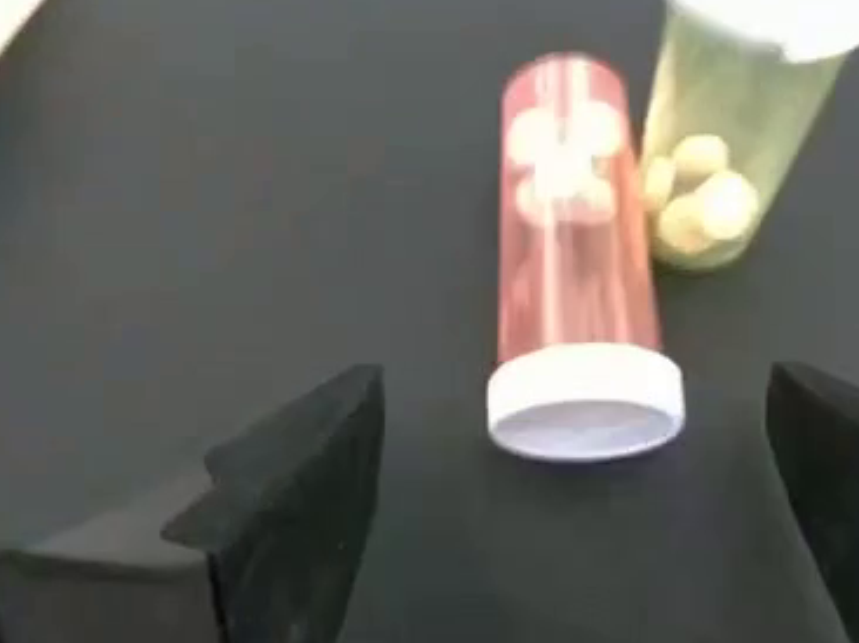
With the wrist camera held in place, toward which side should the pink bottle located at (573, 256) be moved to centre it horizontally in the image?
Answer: Left.
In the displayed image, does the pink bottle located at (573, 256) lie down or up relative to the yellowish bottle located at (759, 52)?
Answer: Down.
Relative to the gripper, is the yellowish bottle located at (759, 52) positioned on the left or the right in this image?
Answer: Right.
